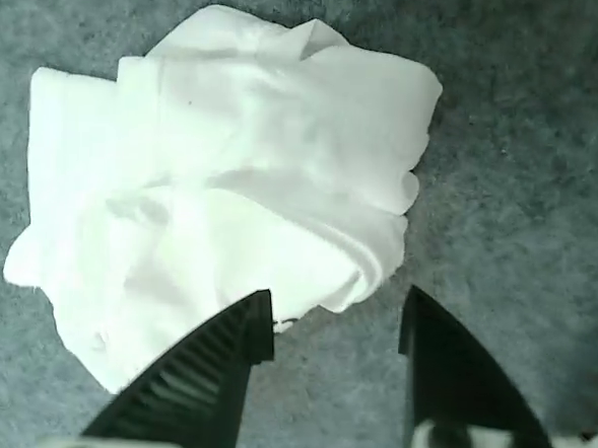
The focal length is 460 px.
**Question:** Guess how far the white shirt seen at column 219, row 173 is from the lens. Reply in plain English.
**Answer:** In this image, the depth of the white shirt seen at column 219, row 173 is roughly 6.6 inches.

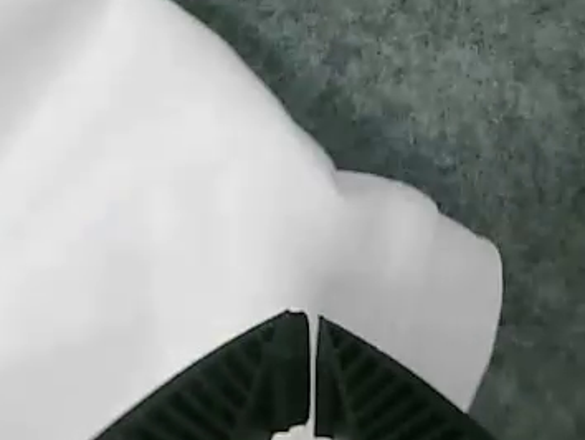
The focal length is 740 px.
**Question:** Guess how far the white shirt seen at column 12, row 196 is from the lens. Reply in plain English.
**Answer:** In this image, the depth of the white shirt seen at column 12, row 196 is roughly 6.4 inches.

